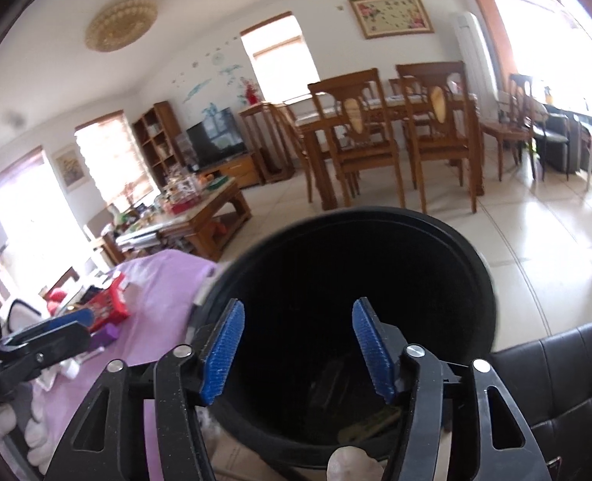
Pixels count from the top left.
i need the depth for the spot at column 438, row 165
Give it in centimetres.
approx. 216 cm

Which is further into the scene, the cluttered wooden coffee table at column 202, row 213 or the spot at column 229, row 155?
the spot at column 229, row 155

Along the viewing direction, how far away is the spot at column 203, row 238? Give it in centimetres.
approx. 182 cm

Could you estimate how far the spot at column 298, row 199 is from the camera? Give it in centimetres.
approx. 247 cm

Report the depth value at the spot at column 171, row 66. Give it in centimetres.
approx. 297 cm

